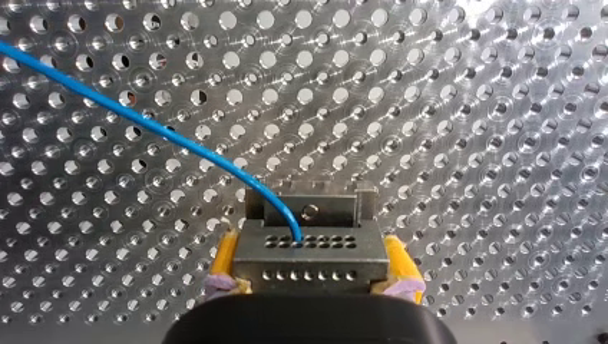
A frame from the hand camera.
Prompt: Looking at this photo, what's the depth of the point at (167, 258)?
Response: Close to 28.1 cm.

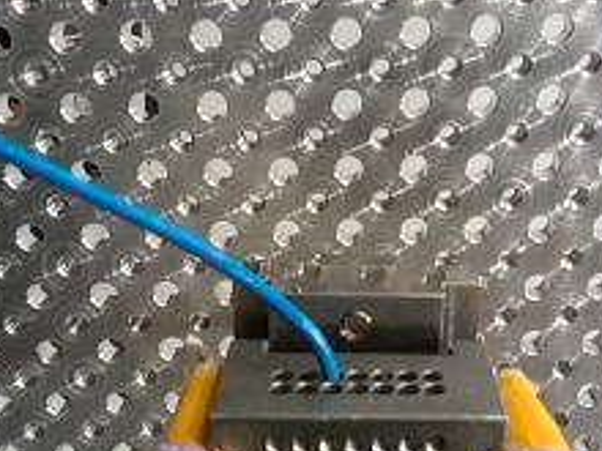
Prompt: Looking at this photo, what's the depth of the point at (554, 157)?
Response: Close to 24.7 cm.

